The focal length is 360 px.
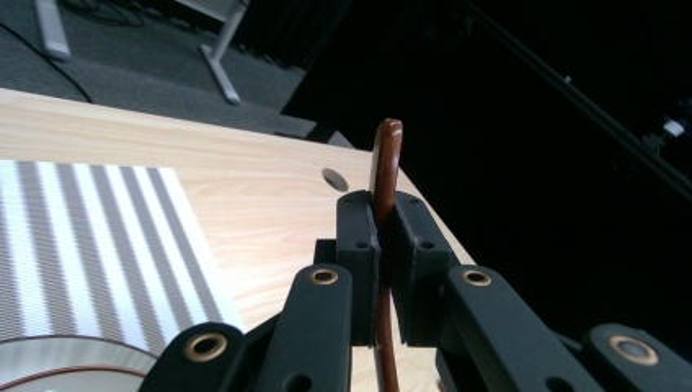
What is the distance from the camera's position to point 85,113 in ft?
1.099

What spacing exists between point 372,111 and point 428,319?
1.824 m

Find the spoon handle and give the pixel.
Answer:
(385, 167)

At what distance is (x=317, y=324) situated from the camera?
0.187 feet

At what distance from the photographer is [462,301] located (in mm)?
64

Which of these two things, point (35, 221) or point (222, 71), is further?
point (222, 71)

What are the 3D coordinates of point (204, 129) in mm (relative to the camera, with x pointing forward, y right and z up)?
(431, -172, 81)

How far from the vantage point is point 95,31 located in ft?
5.284

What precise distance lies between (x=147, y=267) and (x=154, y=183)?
0.092 meters

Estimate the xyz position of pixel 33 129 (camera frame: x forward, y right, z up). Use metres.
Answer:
(0.290, -0.258, 0.055)

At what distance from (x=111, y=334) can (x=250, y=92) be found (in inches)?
81.88

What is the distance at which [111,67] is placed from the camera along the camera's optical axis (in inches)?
59.35

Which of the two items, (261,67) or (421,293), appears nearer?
(421,293)

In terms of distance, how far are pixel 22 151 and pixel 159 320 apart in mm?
171

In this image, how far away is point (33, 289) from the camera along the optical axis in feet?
0.708

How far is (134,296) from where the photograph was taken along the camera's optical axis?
24.9 centimetres

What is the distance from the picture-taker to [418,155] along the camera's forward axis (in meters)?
1.642

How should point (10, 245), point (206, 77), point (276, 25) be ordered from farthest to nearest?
point (276, 25)
point (206, 77)
point (10, 245)
